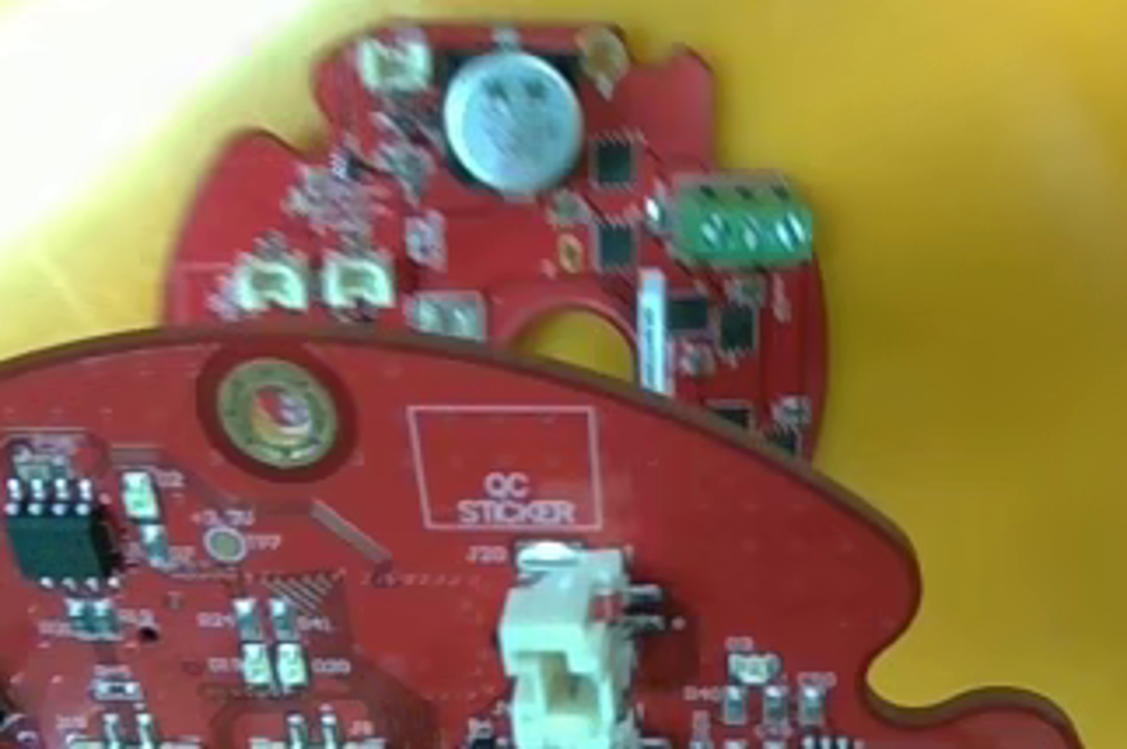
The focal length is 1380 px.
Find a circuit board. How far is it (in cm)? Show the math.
Position in the image: (474, 183)
Edge pixels: (229, 142), (812, 262)
Apparent size = √((812 - 229)² + (262 - 142)²) = 595 px
Physical size ≈ 7.6 cm
Depth = focal length × physical size / apparent size = 1380 × 7.6 / 595 = 17.6 cm
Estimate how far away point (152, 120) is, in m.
0.183
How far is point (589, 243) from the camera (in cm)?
18.5
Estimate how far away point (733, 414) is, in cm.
19.8
